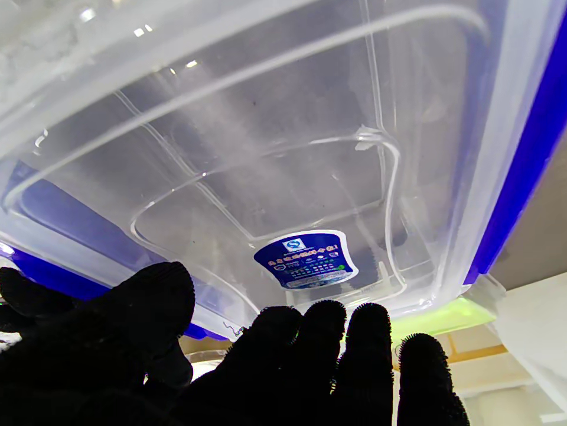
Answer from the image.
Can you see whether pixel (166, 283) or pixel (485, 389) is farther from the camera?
Pixel (485, 389).
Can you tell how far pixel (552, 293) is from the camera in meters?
Approximately 0.412 metres.
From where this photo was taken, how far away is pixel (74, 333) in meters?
Approximately 0.061 metres.
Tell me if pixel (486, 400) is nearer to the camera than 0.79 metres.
Yes.
